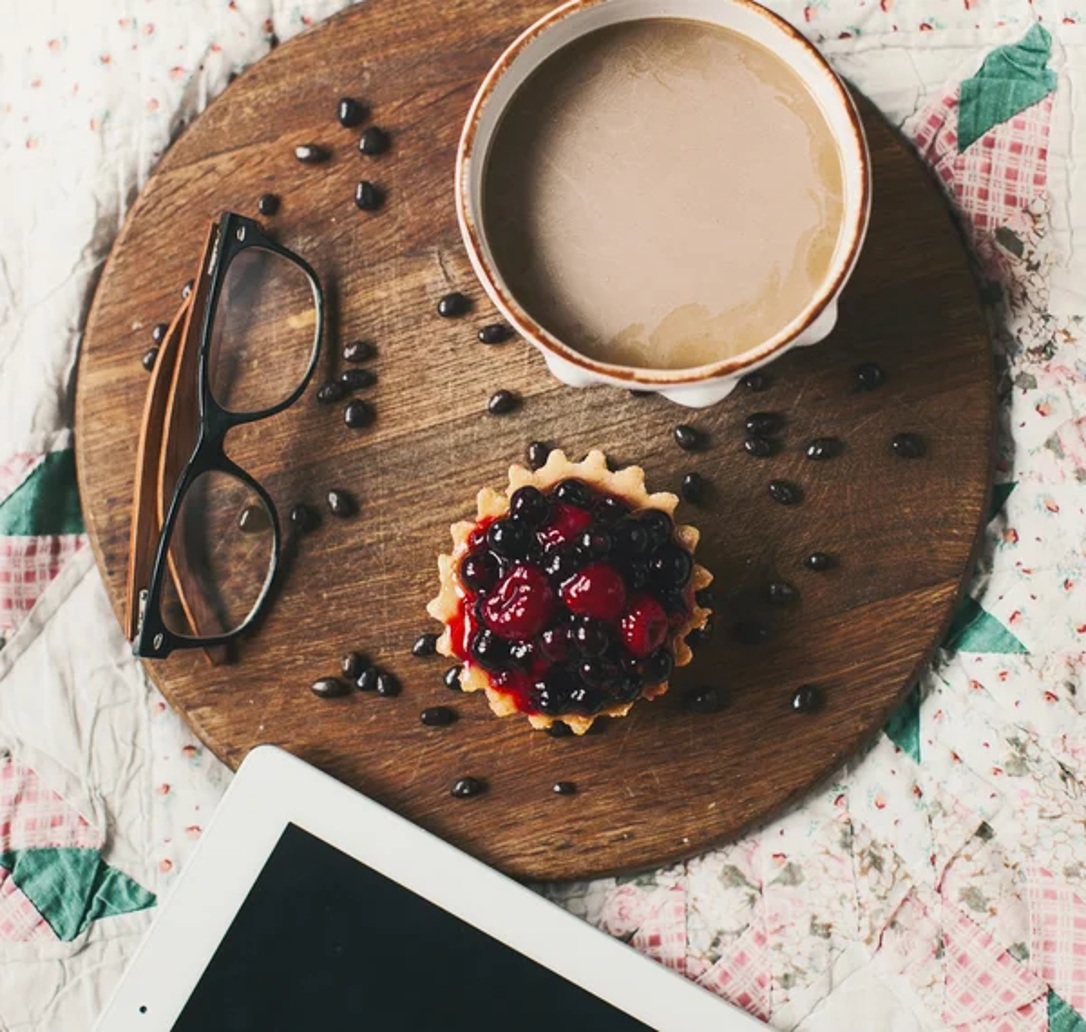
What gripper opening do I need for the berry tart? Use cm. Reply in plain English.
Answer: Width-wise, the berry tart comes in at 8.1cm.
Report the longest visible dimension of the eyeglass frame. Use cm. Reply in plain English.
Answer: Judging from the image, the eyeglass frame is about 13.8cm long.
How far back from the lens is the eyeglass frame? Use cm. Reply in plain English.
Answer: In this image, the depth of the eyeglass frame is roughly 58.2cm.
